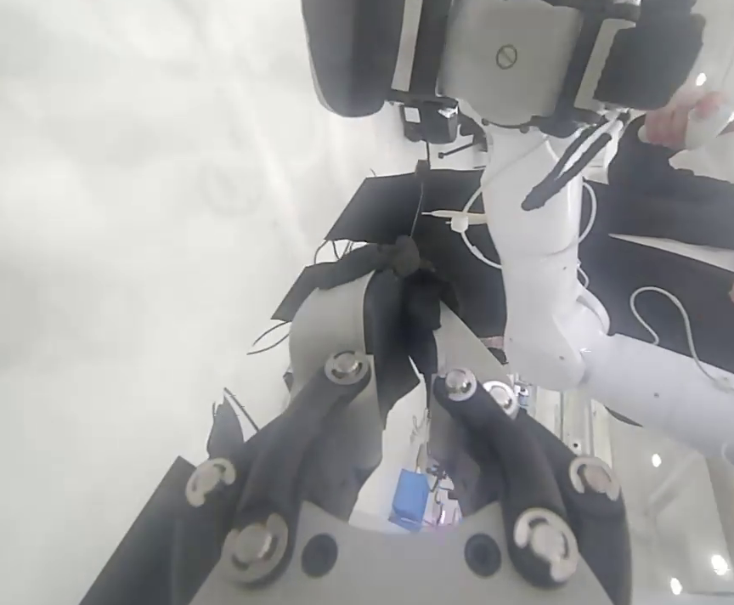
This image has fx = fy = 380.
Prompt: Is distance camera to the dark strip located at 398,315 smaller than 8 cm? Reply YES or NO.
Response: NO

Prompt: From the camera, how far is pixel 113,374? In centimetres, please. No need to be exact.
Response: 26 cm

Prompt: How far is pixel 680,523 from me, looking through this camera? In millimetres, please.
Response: 3563 mm

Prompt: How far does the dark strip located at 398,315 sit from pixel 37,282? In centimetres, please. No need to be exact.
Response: 20 cm

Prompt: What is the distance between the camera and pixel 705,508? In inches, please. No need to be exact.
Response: 138 in

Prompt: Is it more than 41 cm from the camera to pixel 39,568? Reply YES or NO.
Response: NO

